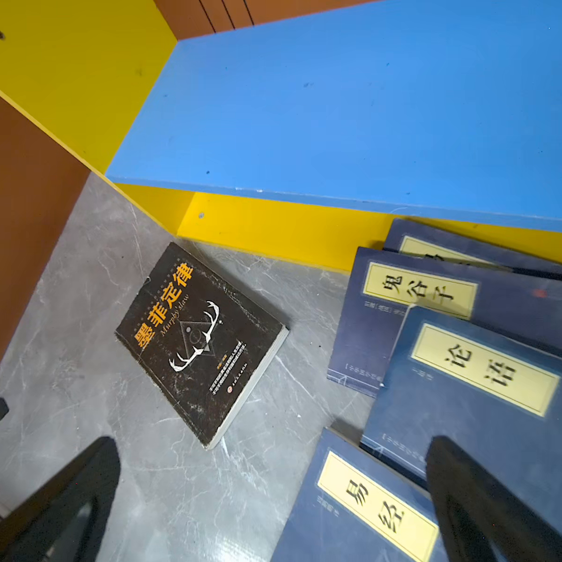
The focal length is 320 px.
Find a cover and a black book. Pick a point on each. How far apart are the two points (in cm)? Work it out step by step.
Cover: pixel (550, 313), depth: about 23.9 cm
Black book: pixel (198, 334), depth: about 38.5 cm
Offset in the image plane: about 30.4 cm
Depth offset = 38.5 - 23.9 = 14.6 cm
Distance = sqrt(offset in the image plane^2 + depth offset^2) = sqrt(30.4^2 + 14.6^2) = 33.7 cm
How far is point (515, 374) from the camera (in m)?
0.233
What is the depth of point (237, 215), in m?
0.441
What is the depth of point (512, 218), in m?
0.181
